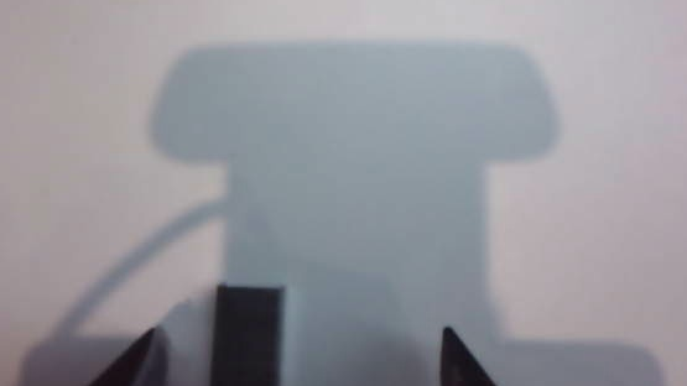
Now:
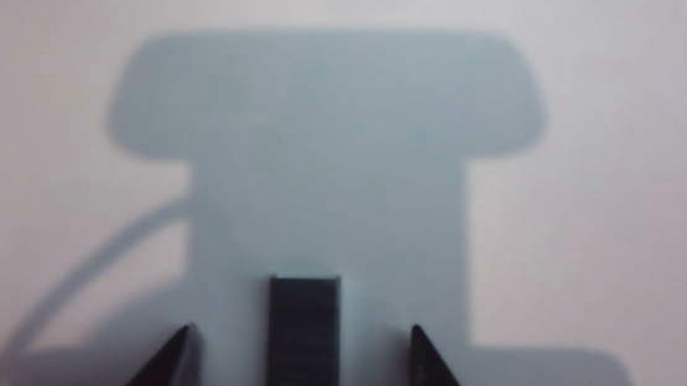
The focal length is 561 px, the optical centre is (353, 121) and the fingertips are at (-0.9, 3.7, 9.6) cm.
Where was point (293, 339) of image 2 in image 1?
[238, 343]
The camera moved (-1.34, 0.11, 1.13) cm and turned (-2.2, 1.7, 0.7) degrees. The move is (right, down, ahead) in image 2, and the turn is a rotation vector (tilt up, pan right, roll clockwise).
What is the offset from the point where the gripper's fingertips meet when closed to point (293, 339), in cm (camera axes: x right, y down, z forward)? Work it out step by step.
In image 1: (238, 343)
Lens distortion: small
Without the rotation = (238, 343) rotated by (2.2, -1.7, -0.7) degrees = (225, 321)
Shift in x = 225 - 293 = -68 px
Pixels from centre = 225 - 353 = -128 px
Depth = (focal length × move right - pixels from centre × move ahead) / shift = (561 × (-1.34) - (-128) × 1.13) / (-68) = (-751.74 - (-144.64)) / (-68) = -607.1 / (-68) = 8.9 cm
Right of the camera = (x - centre x) × depth / focal length = (293 - 353) × 8.9 / 561 = -1.0 cm
Down from the camera = (y - centre y) × depth / focal length = (339 - 121) × 8.9 / 561 = 3.5 cm
From the fingertips = (right, down, depth) - fingertips = (-1.0, 3.5, 8.9) - (-0.9, 3.7, 9.6) = (-0.1, -0.2, -0.7) cm
Between the fingers? yes
